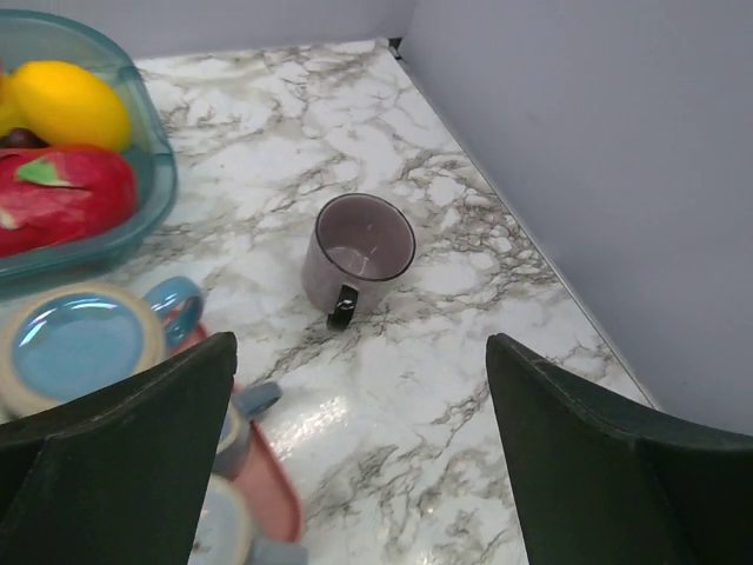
Vertical direction in the photo, the fruit tub at (x=32, y=35) to the mug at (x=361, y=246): down.
In this photo, the way the mug must go, left or right, to reach the fruit tub at (x=32, y=35) is left.
